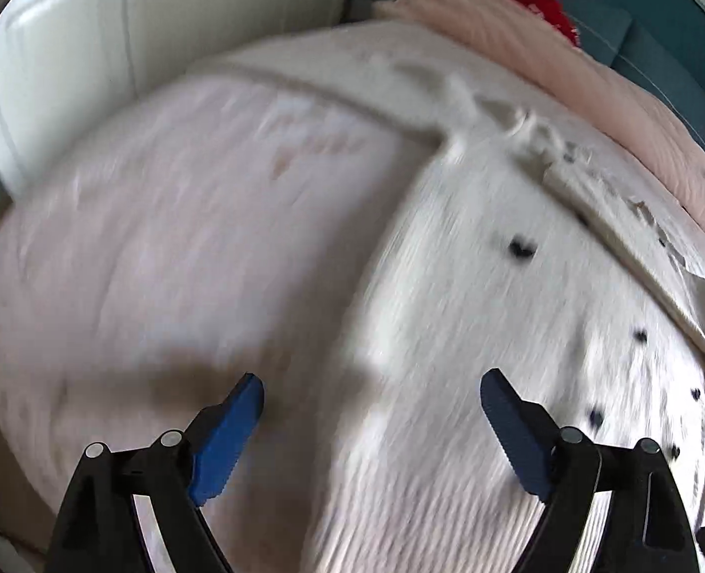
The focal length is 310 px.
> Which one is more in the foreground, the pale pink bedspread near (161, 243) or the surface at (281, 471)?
The surface at (281, 471)
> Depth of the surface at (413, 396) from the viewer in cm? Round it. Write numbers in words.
Thirteen centimetres
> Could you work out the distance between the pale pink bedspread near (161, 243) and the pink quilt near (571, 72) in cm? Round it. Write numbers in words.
Ninety-one centimetres
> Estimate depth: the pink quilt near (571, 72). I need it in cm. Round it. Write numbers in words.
Forty-nine centimetres
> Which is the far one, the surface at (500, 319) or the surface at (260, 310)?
The surface at (500, 319)
